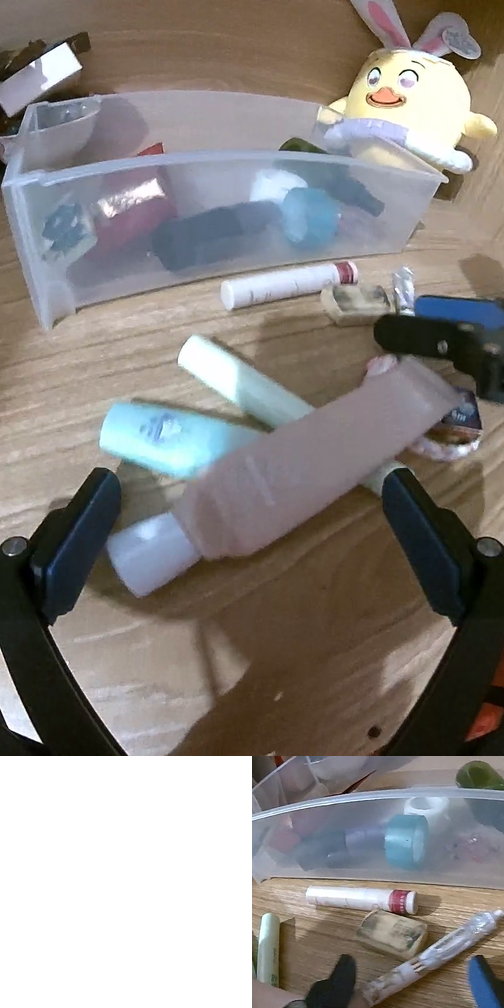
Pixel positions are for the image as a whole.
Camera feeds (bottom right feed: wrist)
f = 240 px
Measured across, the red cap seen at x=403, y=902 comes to 1.8 cm.
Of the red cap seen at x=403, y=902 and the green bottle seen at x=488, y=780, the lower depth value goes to the red cap.
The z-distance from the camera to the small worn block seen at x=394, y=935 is 13.7 cm.
